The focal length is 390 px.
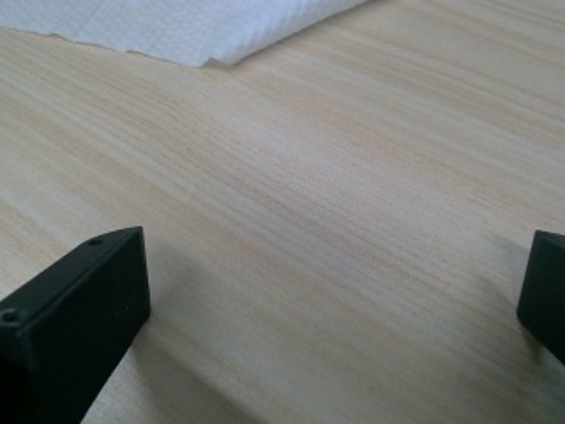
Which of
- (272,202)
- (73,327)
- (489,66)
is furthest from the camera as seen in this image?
(489,66)

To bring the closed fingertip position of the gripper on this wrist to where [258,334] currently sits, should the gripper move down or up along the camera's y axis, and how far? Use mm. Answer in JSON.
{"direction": "down", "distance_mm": 24}

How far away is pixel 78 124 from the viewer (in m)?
0.13

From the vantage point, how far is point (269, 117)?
0.419 feet

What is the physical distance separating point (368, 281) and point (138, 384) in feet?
0.20

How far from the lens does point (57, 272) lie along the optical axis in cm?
6.3

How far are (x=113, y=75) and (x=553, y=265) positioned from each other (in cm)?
14.3

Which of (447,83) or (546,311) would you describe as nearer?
(546,311)

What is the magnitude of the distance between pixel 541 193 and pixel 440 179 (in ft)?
0.10

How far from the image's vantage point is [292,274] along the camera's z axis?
0.10 metres

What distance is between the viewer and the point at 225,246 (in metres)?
0.11

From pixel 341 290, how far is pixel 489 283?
40 mm

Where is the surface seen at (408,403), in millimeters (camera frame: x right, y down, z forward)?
(29, 45, 88)

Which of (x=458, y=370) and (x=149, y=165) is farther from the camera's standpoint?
(x=149, y=165)

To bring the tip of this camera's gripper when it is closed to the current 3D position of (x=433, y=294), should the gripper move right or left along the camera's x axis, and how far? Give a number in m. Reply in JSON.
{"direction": "right", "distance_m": 0.027}

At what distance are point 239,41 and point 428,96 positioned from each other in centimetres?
6.9

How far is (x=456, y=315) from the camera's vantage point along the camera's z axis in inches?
3.81

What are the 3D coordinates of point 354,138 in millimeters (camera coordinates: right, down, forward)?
(23, -24, 123)

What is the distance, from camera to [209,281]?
103mm

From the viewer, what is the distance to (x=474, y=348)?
0.305ft

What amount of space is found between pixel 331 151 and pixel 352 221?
25 millimetres

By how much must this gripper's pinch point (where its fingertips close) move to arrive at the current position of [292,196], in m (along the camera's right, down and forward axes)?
(-0.009, -0.011, 0.002)

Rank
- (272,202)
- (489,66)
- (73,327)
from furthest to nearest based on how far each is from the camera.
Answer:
(489,66) > (272,202) > (73,327)

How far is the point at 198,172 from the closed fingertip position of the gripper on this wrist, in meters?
0.04

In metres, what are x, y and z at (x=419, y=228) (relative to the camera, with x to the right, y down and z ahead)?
(0.039, 0.005, 0.108)

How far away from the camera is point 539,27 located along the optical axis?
0.476 ft

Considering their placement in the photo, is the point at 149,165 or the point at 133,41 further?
the point at 133,41
